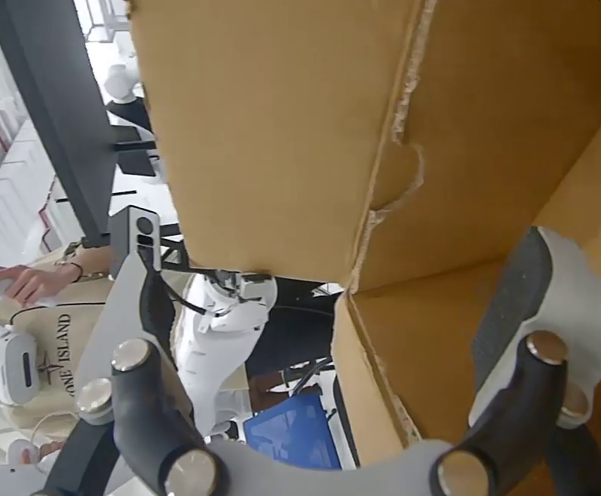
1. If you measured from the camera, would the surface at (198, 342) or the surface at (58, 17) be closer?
surface at (198, 342)
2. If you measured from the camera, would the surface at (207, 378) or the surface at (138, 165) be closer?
surface at (207, 378)
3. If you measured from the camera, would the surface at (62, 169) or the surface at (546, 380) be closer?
surface at (546, 380)
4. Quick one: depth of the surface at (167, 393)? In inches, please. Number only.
3.1
